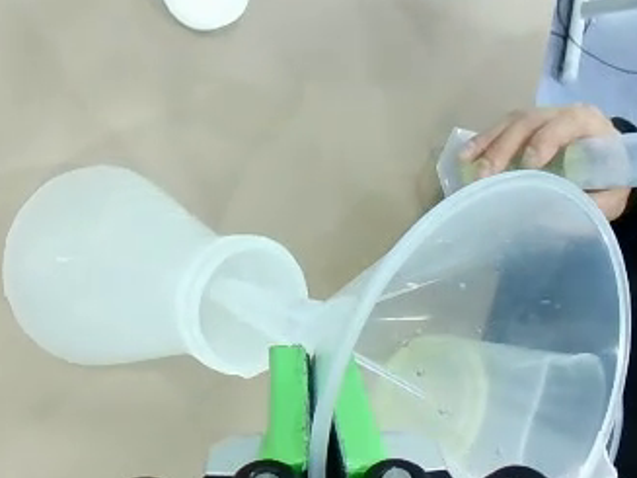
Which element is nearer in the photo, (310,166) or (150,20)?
(150,20)

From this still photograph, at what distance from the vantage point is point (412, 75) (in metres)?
0.497

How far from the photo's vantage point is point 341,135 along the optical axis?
18.19 inches

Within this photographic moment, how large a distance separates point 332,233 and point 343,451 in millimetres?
345

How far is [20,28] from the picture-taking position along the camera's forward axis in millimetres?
337

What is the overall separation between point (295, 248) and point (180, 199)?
84 millimetres

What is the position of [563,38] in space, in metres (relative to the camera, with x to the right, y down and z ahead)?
(0.752, -0.606, 2.008)

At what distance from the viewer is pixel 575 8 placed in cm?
202.0

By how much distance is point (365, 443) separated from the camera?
0.387 ft

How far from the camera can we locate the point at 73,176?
0.358 metres

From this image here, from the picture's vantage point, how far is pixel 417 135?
50.3cm

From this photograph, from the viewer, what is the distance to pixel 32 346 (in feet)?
1.143

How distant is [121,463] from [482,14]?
0.426 m

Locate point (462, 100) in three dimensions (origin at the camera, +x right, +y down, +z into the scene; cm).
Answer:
(11.2, -10.6, 53.0)

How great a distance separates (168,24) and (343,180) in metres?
0.154

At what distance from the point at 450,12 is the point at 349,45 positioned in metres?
0.109

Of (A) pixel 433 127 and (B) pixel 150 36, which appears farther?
(A) pixel 433 127

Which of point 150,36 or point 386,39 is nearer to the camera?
point 150,36

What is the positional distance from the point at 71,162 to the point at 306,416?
0.273 meters

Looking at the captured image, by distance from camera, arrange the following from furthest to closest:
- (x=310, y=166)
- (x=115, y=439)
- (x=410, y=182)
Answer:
(x=410, y=182) → (x=310, y=166) → (x=115, y=439)

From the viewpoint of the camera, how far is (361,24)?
46.9 centimetres

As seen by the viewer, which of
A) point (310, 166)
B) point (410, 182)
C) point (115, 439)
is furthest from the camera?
point (410, 182)

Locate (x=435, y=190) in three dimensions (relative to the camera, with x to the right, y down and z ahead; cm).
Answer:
(8.6, -3.6, 51.6)
